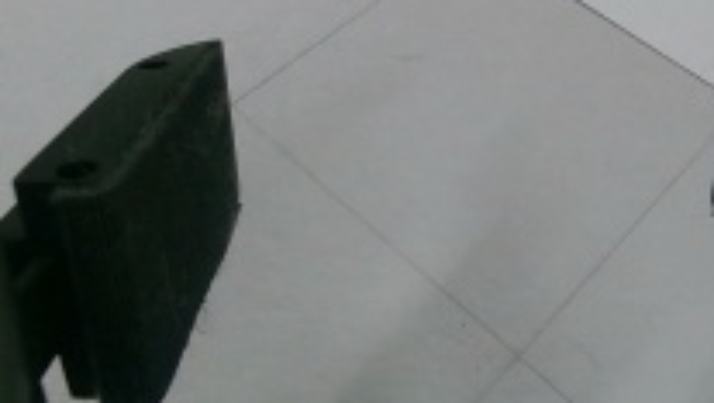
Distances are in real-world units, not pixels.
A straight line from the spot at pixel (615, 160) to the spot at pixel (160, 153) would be 12.2 cm long.
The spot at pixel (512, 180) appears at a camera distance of 17.3 cm.
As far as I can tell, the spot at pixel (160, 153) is 8.5 cm from the camera.
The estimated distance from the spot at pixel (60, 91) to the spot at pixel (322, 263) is 8.4 cm.
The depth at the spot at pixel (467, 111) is 18.4 cm.
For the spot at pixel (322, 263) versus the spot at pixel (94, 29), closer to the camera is the spot at pixel (322, 263).
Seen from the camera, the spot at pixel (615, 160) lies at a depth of 17.4 cm.
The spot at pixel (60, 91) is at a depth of 19.4 cm.
